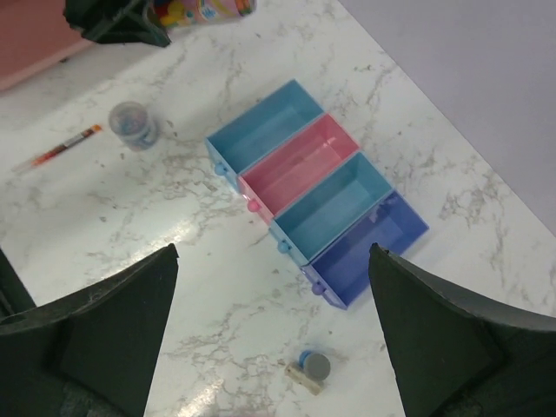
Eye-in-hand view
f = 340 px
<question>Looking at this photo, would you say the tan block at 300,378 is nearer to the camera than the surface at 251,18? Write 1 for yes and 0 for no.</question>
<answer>1</answer>
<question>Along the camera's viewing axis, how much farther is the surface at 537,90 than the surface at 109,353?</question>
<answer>Subtracting the depth of the surface at 109,353 from that of the surface at 537,90 gives 13.8 in.</answer>
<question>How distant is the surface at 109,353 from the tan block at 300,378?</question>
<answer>Straight-line distance, the tan block at 300,378 to the surface at 109,353: 16.9 in.</answer>
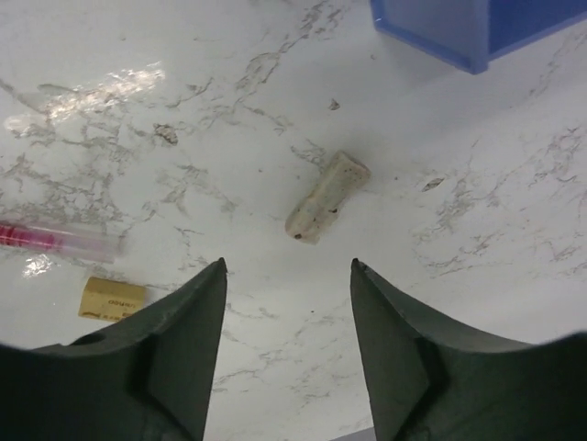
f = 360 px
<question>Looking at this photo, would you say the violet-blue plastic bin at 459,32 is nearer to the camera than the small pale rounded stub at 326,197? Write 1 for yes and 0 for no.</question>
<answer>1</answer>
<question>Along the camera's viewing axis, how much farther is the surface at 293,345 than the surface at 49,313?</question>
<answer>Subtracting the depth of the surface at 49,313 from that of the surface at 293,345 gives 2.3 in.</answer>
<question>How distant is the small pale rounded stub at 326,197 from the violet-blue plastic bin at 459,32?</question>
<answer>Straight-line distance, the violet-blue plastic bin at 459,32 to the small pale rounded stub at 326,197: 4.0 in.</answer>
